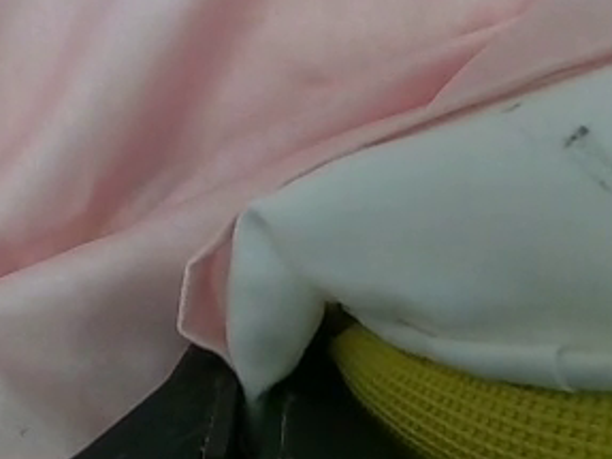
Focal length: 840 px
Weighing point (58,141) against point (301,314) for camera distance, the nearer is point (301,314).
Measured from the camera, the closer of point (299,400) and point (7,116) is point (299,400).
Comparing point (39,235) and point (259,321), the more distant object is point (39,235).
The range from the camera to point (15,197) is 18 centimetres.
